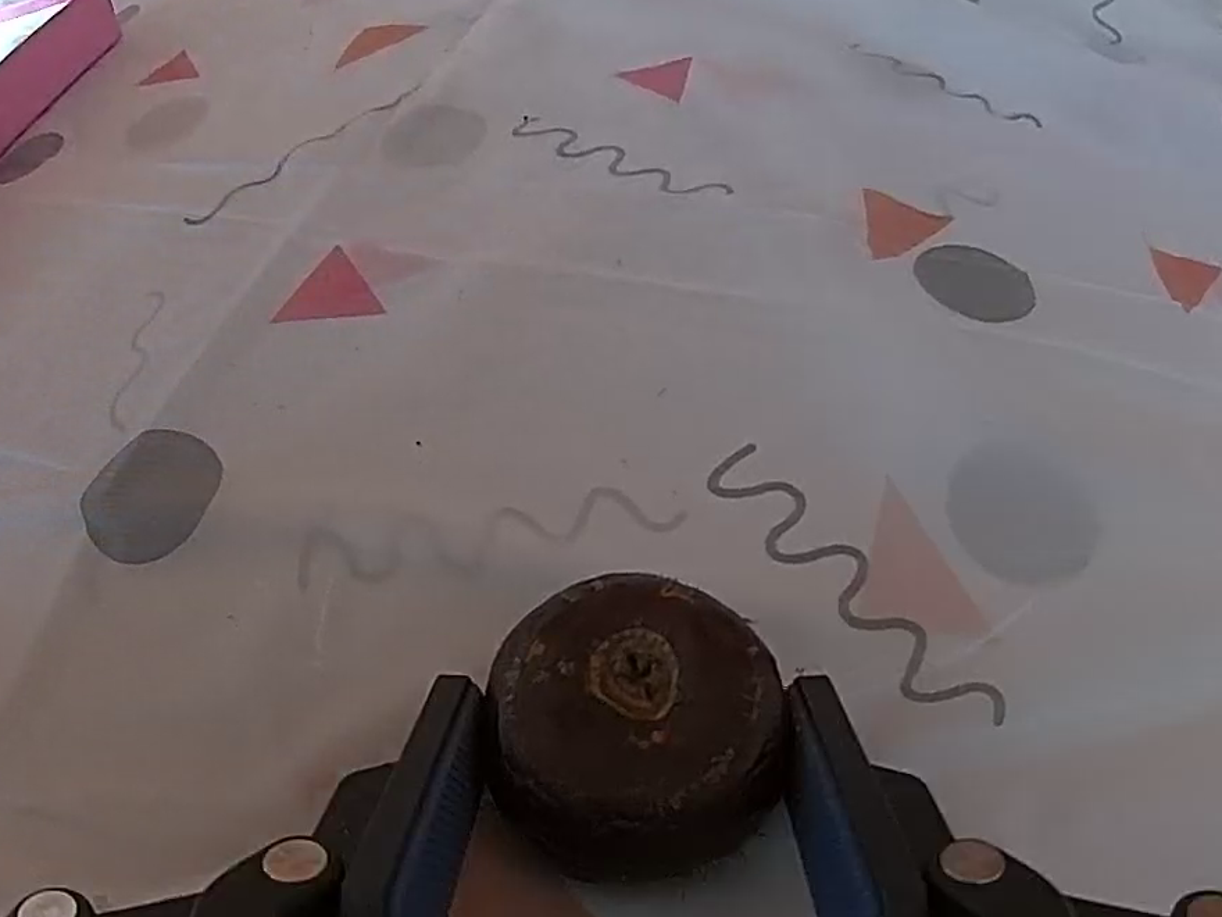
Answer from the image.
Operator: Where along the depth axis is the round dark brown fruit at (636,714), counting from the camera? A rough figure will do.
Robot: 4 inches
